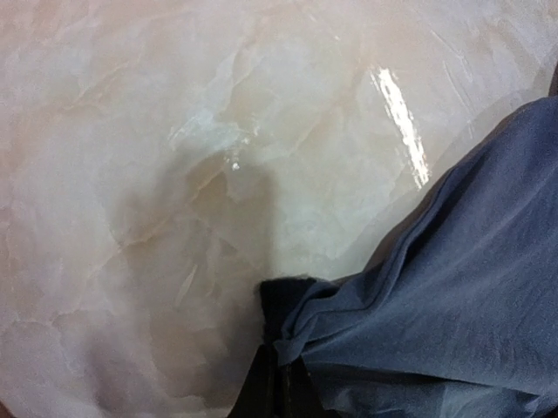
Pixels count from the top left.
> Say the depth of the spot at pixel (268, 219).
9.4 centimeters.
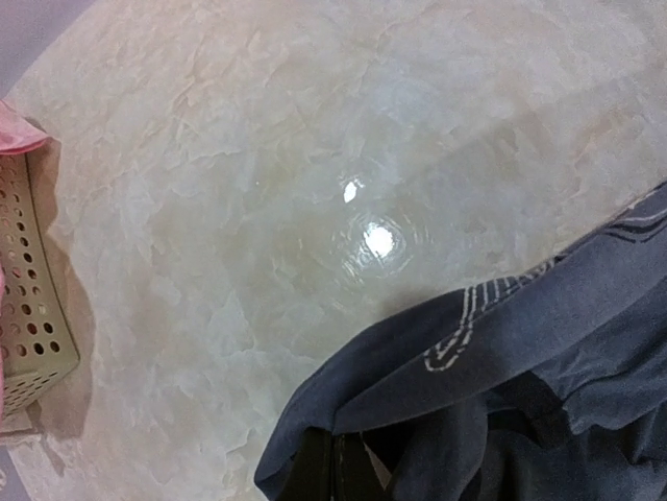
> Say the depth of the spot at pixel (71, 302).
21.8 centimeters.
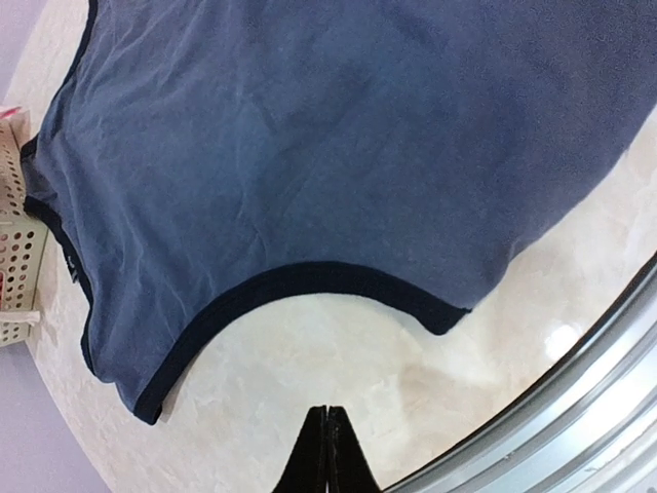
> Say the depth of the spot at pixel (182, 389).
21.5 centimeters.
